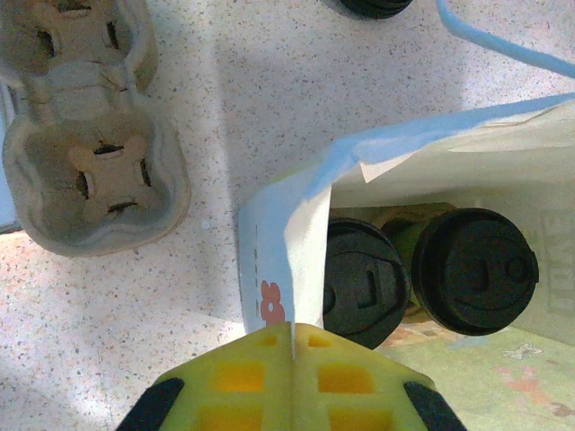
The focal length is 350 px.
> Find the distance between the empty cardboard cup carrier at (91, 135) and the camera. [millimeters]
About 246 mm
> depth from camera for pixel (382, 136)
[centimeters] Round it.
About 7 cm
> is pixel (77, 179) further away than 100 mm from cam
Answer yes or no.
Yes
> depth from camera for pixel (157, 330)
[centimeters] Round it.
About 31 cm
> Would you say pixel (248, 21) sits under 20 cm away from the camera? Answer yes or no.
No
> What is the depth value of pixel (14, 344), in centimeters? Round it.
About 28 cm
